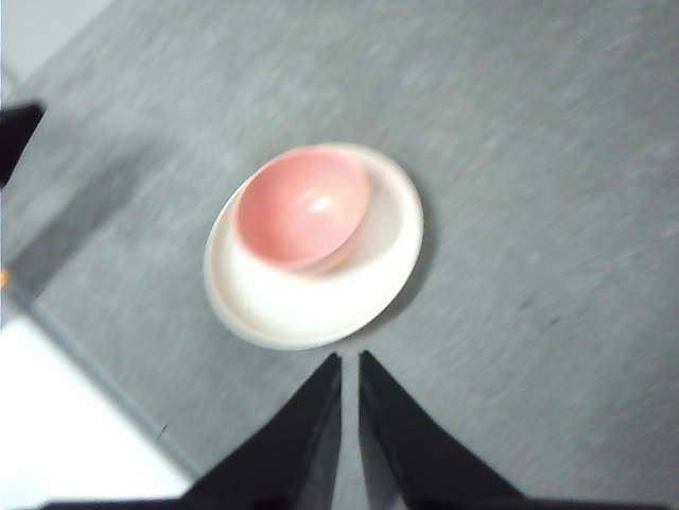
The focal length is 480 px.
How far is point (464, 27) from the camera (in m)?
0.552
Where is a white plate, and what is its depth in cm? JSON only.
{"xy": [279, 308], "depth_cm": 43.0}
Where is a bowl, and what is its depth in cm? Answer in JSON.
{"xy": [302, 204], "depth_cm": 46.3}
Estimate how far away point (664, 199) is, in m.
0.402
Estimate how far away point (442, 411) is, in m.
0.361
